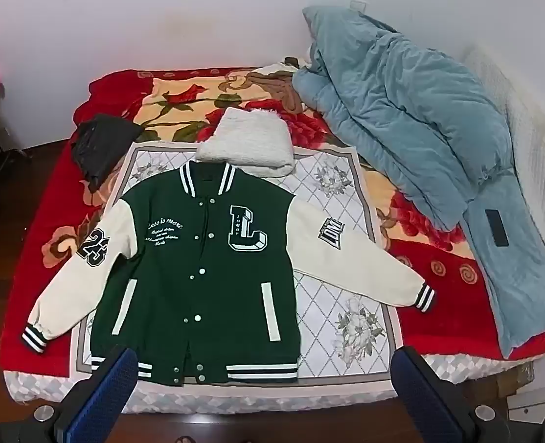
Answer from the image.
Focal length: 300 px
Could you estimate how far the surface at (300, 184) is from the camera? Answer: About 98.3 centimeters.
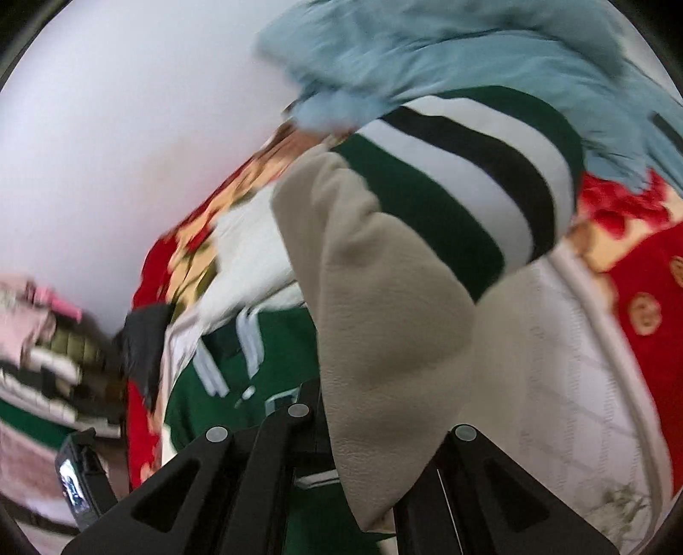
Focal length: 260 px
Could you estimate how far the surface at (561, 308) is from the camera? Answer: About 18.2 centimeters.
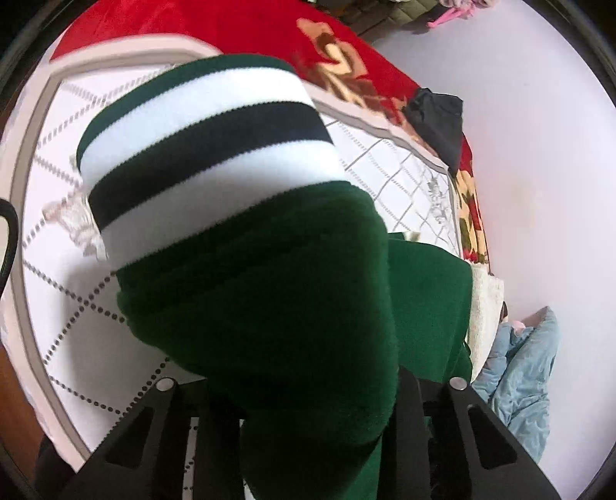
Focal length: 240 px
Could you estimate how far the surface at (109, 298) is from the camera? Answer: About 10.0 centimeters.
